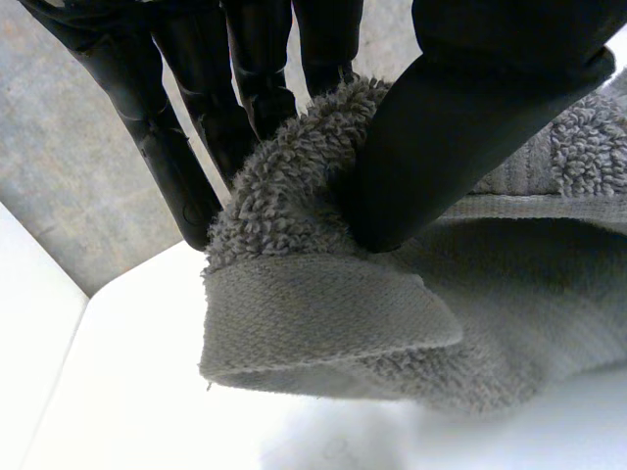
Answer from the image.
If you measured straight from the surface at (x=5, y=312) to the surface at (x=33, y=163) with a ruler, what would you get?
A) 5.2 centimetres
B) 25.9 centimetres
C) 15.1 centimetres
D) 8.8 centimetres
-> B
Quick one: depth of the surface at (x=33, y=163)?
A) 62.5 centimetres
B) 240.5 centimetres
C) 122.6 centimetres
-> A
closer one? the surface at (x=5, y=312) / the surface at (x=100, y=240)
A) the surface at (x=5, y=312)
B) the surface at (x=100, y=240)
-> A
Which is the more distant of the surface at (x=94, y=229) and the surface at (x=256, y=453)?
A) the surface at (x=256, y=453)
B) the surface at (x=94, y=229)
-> B
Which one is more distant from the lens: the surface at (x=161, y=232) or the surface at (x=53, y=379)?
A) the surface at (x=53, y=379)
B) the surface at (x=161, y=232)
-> B
